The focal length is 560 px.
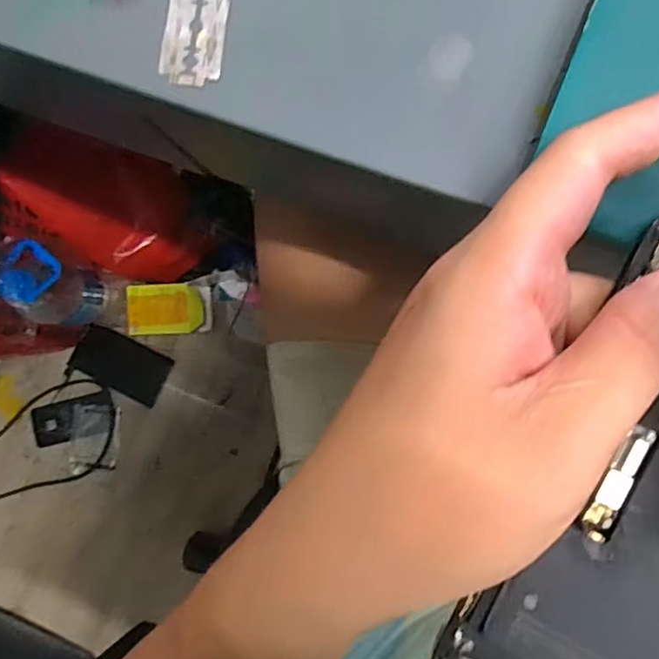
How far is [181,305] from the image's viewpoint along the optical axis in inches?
34.45

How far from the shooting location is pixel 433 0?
19.0 centimetres

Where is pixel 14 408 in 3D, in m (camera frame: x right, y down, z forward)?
(-0.548, 0.138, 1.024)

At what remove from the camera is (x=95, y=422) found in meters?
0.972

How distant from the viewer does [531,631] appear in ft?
0.529

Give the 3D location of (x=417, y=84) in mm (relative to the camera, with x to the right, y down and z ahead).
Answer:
(30, -83, 189)

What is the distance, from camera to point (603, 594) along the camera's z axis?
15.7cm

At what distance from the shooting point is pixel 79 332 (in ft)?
3.035

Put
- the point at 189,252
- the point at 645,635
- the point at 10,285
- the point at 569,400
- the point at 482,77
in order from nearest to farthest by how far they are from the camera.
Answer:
the point at 569,400 → the point at 645,635 → the point at 482,77 → the point at 10,285 → the point at 189,252

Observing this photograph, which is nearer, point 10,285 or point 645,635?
point 645,635

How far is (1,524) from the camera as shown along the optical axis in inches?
39.12

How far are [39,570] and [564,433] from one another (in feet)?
3.522

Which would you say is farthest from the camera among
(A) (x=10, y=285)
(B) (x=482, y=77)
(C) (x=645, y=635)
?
(A) (x=10, y=285)

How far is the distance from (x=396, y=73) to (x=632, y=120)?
0.263 ft

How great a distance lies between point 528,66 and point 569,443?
0.419 feet

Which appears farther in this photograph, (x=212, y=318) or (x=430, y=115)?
(x=212, y=318)

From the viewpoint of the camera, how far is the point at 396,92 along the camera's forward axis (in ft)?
0.619

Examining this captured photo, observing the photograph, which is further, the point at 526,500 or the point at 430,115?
the point at 430,115

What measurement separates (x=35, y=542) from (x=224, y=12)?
3.310ft

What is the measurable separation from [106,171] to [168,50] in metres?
0.636

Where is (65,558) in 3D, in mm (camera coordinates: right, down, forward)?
(-438, 382, 972)

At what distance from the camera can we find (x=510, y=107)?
7.17 inches

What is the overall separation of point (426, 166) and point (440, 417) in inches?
3.66
